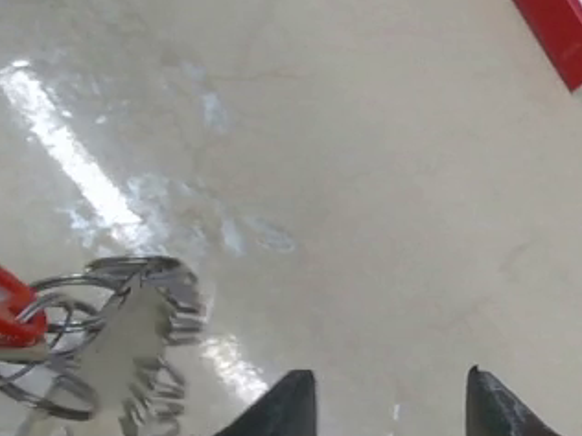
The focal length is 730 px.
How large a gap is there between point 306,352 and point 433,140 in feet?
0.485

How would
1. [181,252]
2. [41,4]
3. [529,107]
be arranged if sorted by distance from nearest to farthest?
1. [181,252]
2. [41,4]
3. [529,107]

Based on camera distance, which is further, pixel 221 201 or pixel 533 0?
pixel 533 0

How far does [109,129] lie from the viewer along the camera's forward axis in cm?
40.4

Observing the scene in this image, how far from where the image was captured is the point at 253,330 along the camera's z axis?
0.385 m

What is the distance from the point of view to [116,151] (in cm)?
40.1

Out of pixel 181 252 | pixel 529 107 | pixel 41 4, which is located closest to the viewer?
pixel 181 252

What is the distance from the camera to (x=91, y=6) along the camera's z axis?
16.61 inches

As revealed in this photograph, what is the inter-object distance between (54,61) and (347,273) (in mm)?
190

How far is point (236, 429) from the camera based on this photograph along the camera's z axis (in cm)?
10.7

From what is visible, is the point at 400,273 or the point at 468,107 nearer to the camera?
the point at 400,273

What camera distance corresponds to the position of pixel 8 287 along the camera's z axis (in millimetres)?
114

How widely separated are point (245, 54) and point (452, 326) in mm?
193

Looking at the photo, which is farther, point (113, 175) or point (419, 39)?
point (419, 39)

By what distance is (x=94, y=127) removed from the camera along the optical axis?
1.324 feet

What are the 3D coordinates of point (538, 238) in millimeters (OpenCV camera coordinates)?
(150, 12, 425)

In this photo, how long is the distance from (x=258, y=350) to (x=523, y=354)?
0.502 feet

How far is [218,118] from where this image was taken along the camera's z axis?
415mm

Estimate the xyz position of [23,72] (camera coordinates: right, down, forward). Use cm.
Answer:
(-13.6, -7.4, 40.6)

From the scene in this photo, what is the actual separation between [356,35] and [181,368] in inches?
8.61

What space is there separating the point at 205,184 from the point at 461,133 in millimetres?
155

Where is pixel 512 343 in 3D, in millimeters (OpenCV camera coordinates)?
(128, 72, 404)

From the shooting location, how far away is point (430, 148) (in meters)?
0.430
